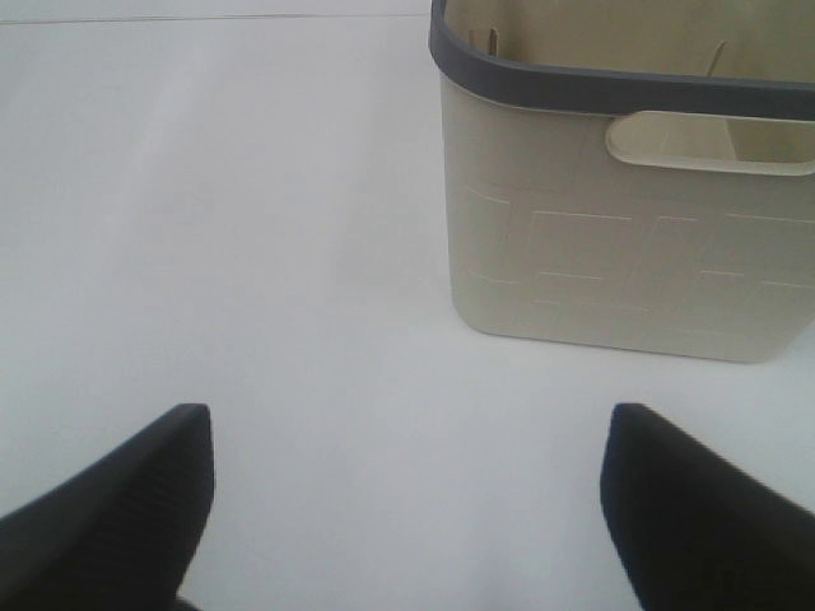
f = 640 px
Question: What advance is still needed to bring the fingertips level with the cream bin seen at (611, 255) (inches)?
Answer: Still 8.1 in.

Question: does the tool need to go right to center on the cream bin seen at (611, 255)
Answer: yes

